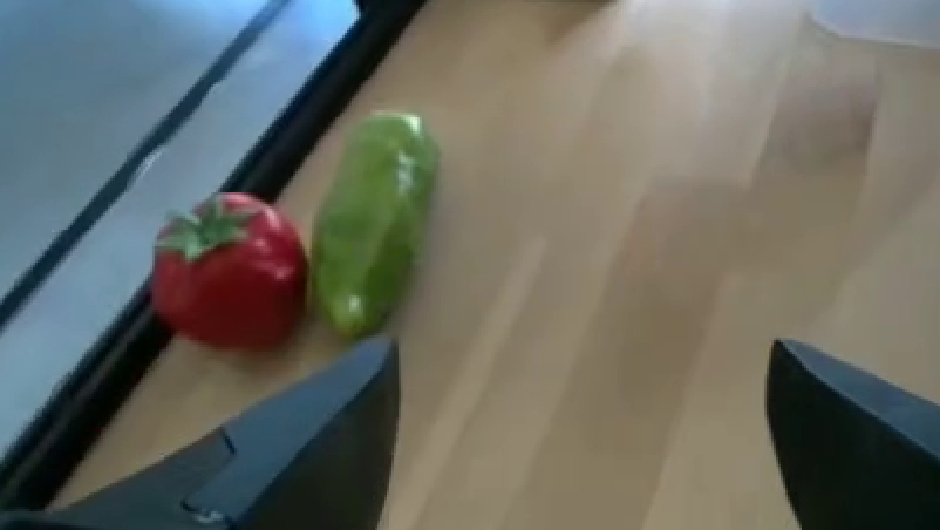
Which way could the red tomato at (228, 261) slide in the image and risk hitting the green pod, right or left? -> right
If objects are stored in an array ordered by image column, with index 0 at the left, which gets the last index: the red tomato at (228, 261) or the green pod? -> the green pod
